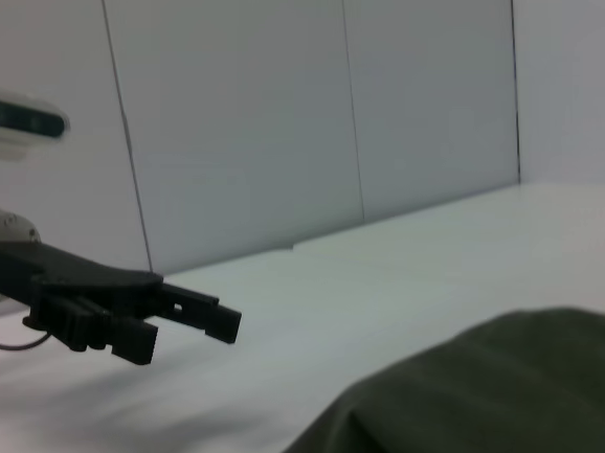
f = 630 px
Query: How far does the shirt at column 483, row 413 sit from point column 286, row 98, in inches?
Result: 27.0 inches
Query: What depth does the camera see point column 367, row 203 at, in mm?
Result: 1090 millimeters
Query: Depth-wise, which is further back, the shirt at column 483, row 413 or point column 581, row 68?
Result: Point column 581, row 68
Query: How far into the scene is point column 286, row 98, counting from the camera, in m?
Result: 0.971 meters
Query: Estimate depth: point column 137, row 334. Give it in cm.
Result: 37.5 centimeters
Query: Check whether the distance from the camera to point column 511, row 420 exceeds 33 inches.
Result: No
